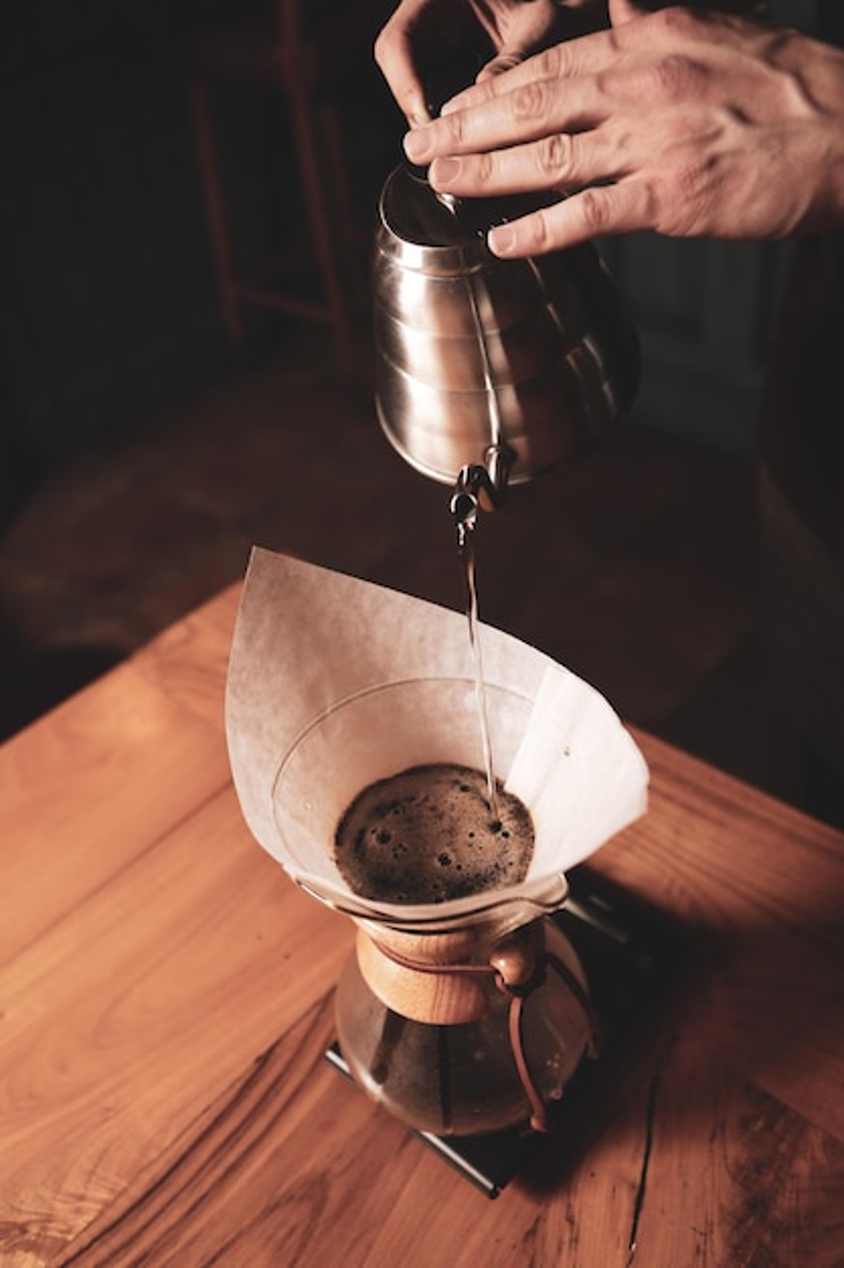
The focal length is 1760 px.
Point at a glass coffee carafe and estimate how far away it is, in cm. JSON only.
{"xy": [452, 959], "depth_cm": 70.5}
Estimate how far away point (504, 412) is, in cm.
70.5
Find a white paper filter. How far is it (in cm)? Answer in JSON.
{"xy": [405, 711], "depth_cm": 78.5}
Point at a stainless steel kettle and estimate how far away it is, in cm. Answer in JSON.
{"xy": [490, 341], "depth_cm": 69.2}
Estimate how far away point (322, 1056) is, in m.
0.806
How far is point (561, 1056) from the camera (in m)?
0.766
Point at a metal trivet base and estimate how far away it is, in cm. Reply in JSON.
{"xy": [618, 1003], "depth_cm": 80.6}
